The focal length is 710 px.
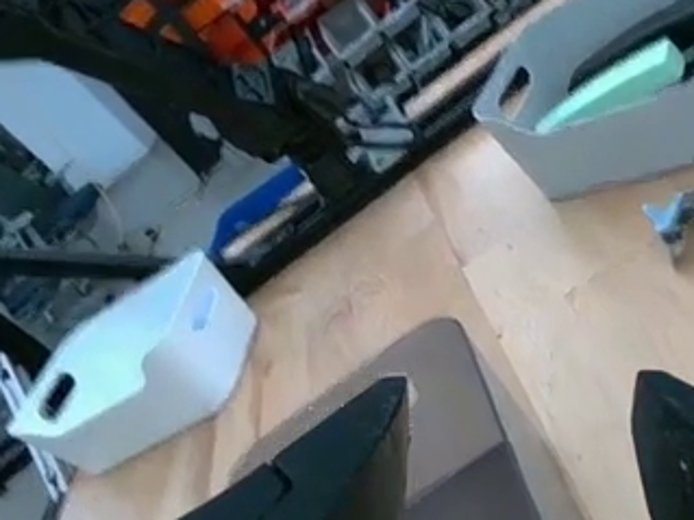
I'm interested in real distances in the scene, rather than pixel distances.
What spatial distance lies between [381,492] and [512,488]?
268 mm

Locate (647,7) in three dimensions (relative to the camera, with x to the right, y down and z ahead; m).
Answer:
(0.208, -0.175, 0.467)

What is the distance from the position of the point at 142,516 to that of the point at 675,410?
539mm

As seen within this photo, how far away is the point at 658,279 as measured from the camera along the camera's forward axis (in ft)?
1.188

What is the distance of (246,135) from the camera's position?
65.4 cm

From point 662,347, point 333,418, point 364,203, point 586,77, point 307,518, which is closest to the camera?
point 307,518

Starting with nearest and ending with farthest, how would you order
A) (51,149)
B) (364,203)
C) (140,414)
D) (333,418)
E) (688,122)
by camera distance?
(333,418) < (688,122) < (140,414) < (364,203) < (51,149)

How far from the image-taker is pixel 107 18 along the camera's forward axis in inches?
21.99

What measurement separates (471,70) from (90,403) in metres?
0.510

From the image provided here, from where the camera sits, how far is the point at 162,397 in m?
0.584

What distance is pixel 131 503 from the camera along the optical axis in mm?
581

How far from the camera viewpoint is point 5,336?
0.739 meters

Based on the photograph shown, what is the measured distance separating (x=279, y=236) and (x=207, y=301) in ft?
0.457

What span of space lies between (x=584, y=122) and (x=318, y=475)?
390 millimetres

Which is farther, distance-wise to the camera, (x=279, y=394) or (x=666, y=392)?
(x=279, y=394)

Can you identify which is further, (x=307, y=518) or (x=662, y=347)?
(x=662, y=347)

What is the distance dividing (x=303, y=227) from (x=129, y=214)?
14.658ft

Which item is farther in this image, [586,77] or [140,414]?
[140,414]

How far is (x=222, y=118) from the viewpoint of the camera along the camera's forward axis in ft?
2.078

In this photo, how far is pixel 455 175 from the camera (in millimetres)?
628

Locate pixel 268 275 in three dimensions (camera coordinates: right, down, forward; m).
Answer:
(-0.076, 0.016, 0.730)

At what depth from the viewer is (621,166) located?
1.410 ft

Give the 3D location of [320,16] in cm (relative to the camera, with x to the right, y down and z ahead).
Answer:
(-7.4, -76.9, 228.8)
